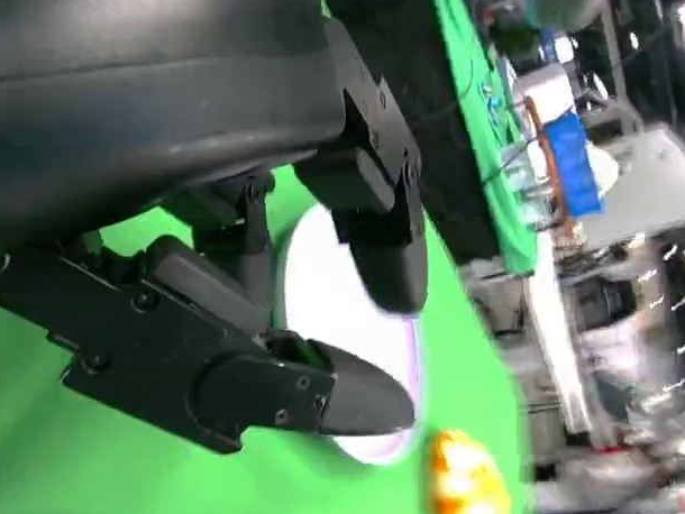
(1) Nearer to camera: the spot at pixel (35, 497), or the plate located at (327, 313)?
Solution: the spot at pixel (35, 497)
(2) What distance separates the spot at pixel (407, 44) from the camera in centimeters? Roughly is fine.
Solution: about 78 cm
(3) Depth to the spot at pixel (65, 436), please. Measure in centimeters. Roughly is fine.
Solution: about 16 cm
